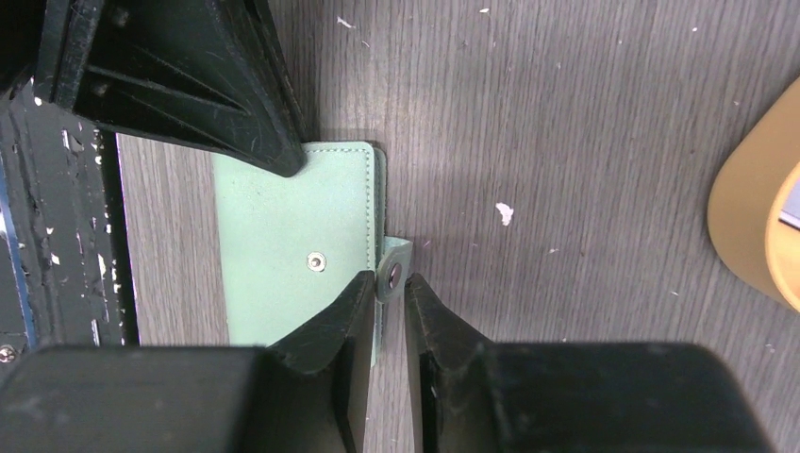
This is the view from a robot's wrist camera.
Question: am I lined up on the small sage-green card holder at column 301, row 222 to within 20 mm
Yes or no?
Answer: no

Question: Is the oval orange dish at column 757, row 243 less than 200 mm away from the gripper tips or not? Yes or no?
Answer: yes

Question: Along the gripper's axis, how far is the small sage-green card holder ahead of the jaws? (in millimeters) Digits only.
Answer: 36

